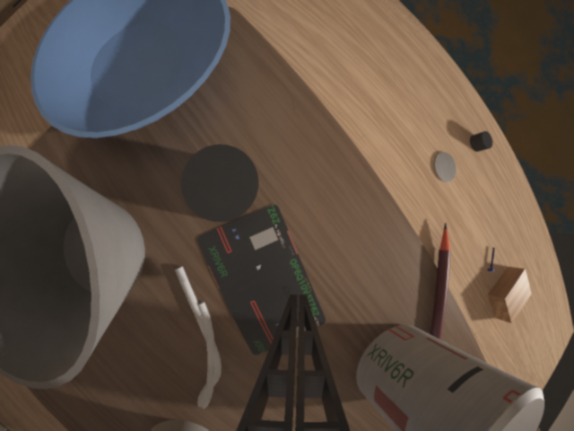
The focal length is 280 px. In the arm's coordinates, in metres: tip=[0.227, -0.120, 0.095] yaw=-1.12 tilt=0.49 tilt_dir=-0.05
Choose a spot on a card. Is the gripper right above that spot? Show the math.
Card: pixel (258, 274)
Where the gripper would land: (284, 287)
Gap right in the picture: about -0.016 m
Gap up in the picture: about 0.009 m
Picture right, in the arm's axes = (cos(yaw), sin(yaw)) = (cos(-1.12), sin(-1.12)) = (0.436, -0.900)
Picture up, in the arm's axes = (-sin(yaw), cos(yaw)) = (0.900, 0.436)
Move = gap right * picture right + gap up * picture up = -0.016 * (0.436, -0.900) + 0.009 * (0.900, 0.436) = (0.001, 0.018) m
New position = tip + move = (0.227, -0.120) + (0.001, 0.018) = (0.228, -0.102) m
Length of the move = sqrt(0.001^2 + 0.018^2) = 0.018 m
Lined up (within 0.02 m)? 0.018 < 0.02, so yes
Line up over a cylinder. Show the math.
Cylinder: pixel (220, 182)
Where the gripper would land: (284, 287)
Gap right in the picture: about -0.039 m
Gap up in the picture: about 0.059 m
Picture right, in the arm's axes = (cos(yaw), sin(yaw)) = (cos(-1.12), sin(-1.12)) = (0.436, -0.900)
Picture up, in the arm's axes = (-sin(yaw), cos(yaw)) = (0.900, 0.436)
Move = gap right * picture right + gap up * picture up = -0.039 * (0.436, -0.900) + 0.059 * (0.900, 0.436) = (0.036, 0.061) m
New position = tip + move = (0.227, -0.120) + (0.036, 0.061) = (0.263, -0.059) m
Length of the move = sqrt(0.036^2 + 0.061^2) = 0.071 m
Lined up to begin with (within 0.02 m)? 0.071 >= 0.02, so no
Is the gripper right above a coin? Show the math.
Coin: pixel (444, 167)
Where the gripper would land: (284, 287)
Gap right in the picture: about 0.131 m
Gap up in the picture: about 0.088 m
Picture right, in the arm's axes = (cos(yaw), sin(yaw)) = (cos(-1.12), sin(-1.12)) = (0.436, -0.900)
Picture up, in the arm's axes = (-sin(yaw), cos(yaw)) = (0.900, 0.436)
Move = gap right * picture right + gap up * picture up = 0.131 * (0.436, -0.900) + 0.088 * (0.900, 0.436) = (0.136, -0.080) m
New position = tip + move = (0.227, -0.120) + (0.136, -0.080) = (0.363, -0.200) m
Length of the move = sqrt(0.136^2 + (-0.080)^2) = 0.158 m
Lined up (within 0.02 m)? 0.158 >= 0.02, so no
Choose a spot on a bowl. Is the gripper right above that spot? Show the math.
Bowl: pixel (125, 61)
Where the gripper would land: (284, 287)
Gap right in the picture: about -0.115 m
Gap up in the picture: about 0.148 m
Picture right, in the arm's axes = (cos(yaw), sin(yaw)) = (cos(-1.12), sin(-1.12)) = (0.436, -0.900)
Picture up, in the arm's axes = (-sin(yaw), cos(yaw)) = (0.900, 0.436)
Move = gap right * picture right + gap up * picture up = -0.115 * (0.436, -0.900) + 0.148 * (0.900, 0.436) = (0.083, 0.168) m
New position = tip + move = (0.227, -0.120) + (0.083, 0.168) = (0.310, 0.048) m
Length of the move = sqrt(0.083^2 + 0.168^2) = 0.187 m
Lined up (within 0.02 m)? 0.187 >= 0.02, so no
